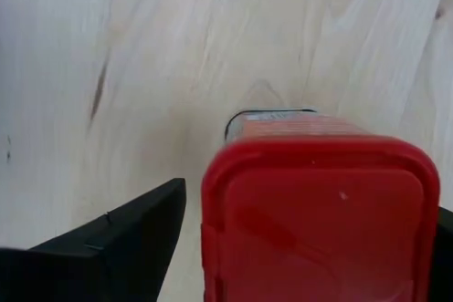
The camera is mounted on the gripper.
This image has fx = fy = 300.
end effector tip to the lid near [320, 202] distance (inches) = 2.1
